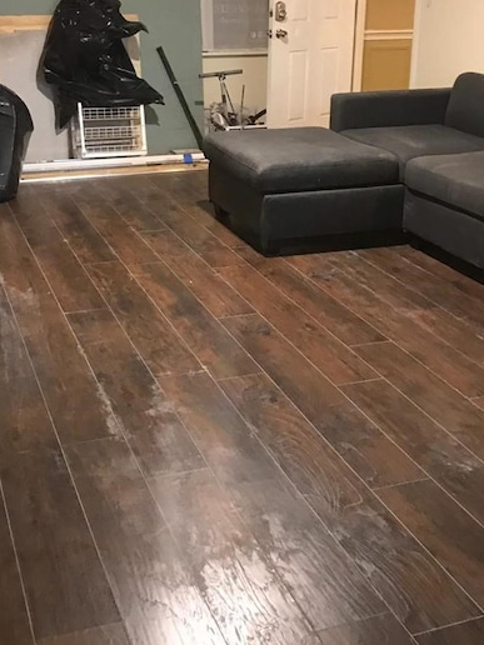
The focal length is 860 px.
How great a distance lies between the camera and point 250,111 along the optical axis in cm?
657

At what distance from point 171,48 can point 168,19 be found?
20cm

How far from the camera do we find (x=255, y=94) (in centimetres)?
666

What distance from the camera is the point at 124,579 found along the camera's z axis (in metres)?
2.04

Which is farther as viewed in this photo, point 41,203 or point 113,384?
point 41,203

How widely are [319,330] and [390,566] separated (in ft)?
4.53

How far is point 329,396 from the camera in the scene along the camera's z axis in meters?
2.88

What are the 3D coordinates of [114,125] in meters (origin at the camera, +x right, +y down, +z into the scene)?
(-0.89, -1.38, 5.88)

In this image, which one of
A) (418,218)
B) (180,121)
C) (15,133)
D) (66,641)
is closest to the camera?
(66,641)

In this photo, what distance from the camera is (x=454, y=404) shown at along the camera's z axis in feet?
9.34

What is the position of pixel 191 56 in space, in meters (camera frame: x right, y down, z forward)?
(-0.36, -1.93, 6.07)

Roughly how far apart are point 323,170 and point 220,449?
1.96 meters

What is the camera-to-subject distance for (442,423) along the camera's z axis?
8.97 feet

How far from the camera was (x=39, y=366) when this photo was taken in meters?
3.02

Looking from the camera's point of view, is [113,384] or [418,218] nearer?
[113,384]

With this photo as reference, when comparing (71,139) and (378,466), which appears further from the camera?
(71,139)

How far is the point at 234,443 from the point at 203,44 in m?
4.47

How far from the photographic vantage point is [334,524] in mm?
2258

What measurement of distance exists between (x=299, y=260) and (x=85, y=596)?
96.8 inches

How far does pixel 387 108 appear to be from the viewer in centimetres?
492

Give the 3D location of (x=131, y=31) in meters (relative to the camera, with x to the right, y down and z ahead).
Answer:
(-0.74, -1.95, 5.58)

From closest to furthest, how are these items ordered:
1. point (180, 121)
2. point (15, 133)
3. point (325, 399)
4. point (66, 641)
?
point (66, 641) → point (325, 399) → point (15, 133) → point (180, 121)

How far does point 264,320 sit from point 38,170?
281cm
